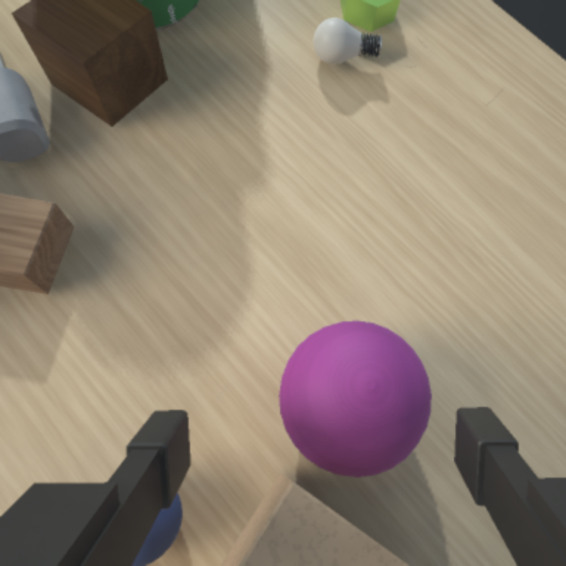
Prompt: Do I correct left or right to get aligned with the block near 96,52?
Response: Left, I think.

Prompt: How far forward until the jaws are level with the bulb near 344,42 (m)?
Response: 0.14 meters.

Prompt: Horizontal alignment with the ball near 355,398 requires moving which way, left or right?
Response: That's right.

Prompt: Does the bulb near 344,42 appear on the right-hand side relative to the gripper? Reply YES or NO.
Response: YES.

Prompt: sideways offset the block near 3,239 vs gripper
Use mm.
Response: Looks like 128 millimeters to the left.

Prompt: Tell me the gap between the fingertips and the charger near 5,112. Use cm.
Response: Roughly 20 centimeters.

